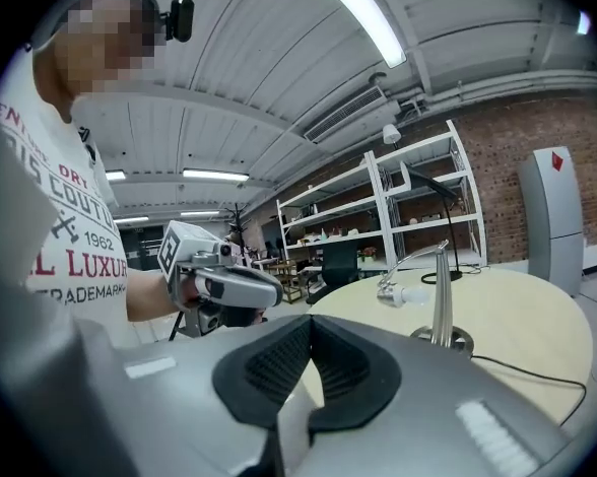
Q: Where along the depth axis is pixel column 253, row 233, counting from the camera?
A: 5.14 metres
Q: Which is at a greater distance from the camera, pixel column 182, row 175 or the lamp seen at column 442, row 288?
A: Pixel column 182, row 175
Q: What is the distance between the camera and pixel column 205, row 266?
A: 0.17 metres
